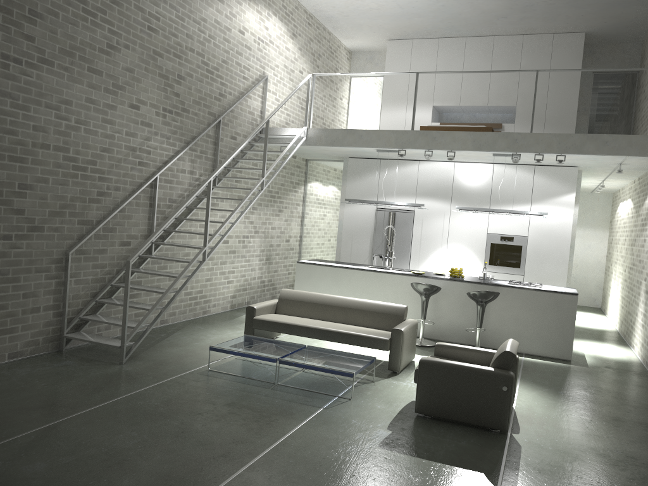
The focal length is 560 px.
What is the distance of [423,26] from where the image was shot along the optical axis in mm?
11979

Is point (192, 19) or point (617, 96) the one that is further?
point (617, 96)

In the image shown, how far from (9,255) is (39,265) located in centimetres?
39

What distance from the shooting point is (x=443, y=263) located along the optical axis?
10.5 meters

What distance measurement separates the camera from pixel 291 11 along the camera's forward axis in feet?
35.8

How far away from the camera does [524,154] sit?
28.7 feet

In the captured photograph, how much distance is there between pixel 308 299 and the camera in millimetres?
7654

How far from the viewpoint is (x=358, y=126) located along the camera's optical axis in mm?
14258

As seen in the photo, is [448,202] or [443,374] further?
[448,202]

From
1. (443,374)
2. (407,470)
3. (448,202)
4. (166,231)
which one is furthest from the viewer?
(448,202)

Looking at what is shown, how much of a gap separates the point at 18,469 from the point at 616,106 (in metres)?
12.7

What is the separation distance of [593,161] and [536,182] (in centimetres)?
111

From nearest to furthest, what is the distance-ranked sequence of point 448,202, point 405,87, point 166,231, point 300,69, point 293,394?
point 293,394, point 166,231, point 448,202, point 300,69, point 405,87

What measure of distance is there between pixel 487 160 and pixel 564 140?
1.70m

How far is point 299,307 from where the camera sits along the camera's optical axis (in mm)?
7653

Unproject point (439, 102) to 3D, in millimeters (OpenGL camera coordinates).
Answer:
(2600, 3169, -12633)

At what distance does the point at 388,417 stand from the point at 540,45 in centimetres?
975

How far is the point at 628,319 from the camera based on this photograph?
10.1m

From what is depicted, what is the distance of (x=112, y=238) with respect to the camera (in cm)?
699

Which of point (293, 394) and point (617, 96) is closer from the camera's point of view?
point (293, 394)

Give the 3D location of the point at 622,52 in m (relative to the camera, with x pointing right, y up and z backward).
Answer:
(6.38, 4.08, -11.99)

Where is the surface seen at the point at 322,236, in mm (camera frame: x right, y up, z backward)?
(-34, 144, -12124)

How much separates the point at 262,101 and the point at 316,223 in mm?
3057
